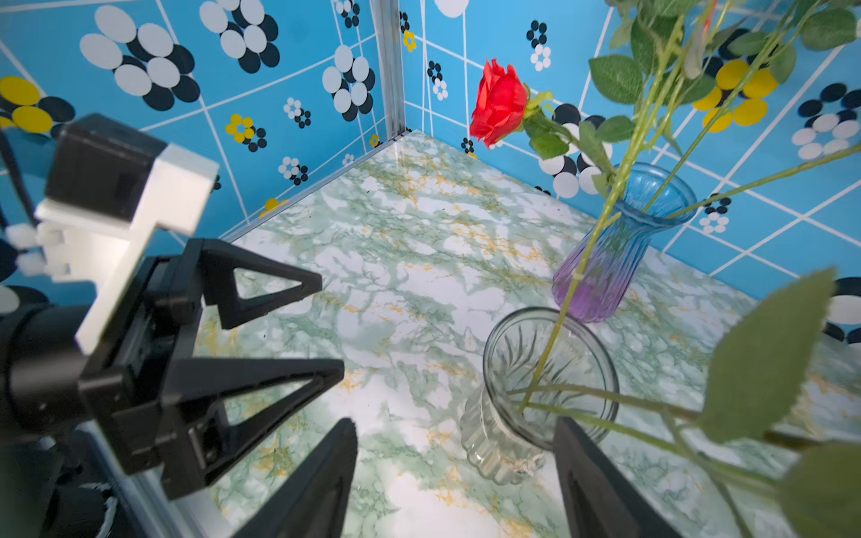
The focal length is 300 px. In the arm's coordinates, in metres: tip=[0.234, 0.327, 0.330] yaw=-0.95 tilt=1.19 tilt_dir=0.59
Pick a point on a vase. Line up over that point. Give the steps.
Vase: pixel (623, 241)
Going straight down, the gripper lands at: (428, 514)
Error right in the image ~ 0.225 m
Error up in the image ~ 0.240 m
Image right, in the arm's axes = (cos(yaw), sin(yaw)) = (cos(-0.95), sin(-0.95)) = (0.582, -0.813)
Image up, in the arm's axes = (-sin(yaw), cos(yaw)) = (0.813, 0.582)
Move = error right * image right + error up * image up = 0.225 * (0.582, -0.813) + 0.240 * (0.813, 0.582) = (0.326, -0.043) m
New position = tip + move = (0.234, 0.327) + (0.326, -0.043) = (0.560, 0.284) m
Distance to move = sqrt(0.326**2 + (-0.043)**2) = 0.329 m
Lined up already (within 0.02 m)? 0.329 >= 0.02, so no
